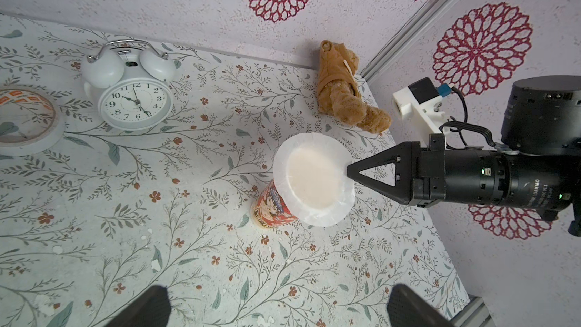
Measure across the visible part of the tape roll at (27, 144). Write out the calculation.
Physical size ≈ 9.6 cm
Opposite edges: (17, 86), (17, 155)
Size in the image = 155 − 86 = 69 px
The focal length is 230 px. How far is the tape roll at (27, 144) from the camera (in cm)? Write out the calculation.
Depth = focal length × physical size / size in the image = 230 × 9.6 / 69 = 32.0 cm
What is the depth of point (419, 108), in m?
0.283
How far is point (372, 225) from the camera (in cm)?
54.8
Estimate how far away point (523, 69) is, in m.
0.540
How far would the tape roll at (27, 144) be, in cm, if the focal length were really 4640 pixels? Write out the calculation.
Depth = focal length × physical size / size in the image = 4640 × 9.6 / 69 = 645.6 cm
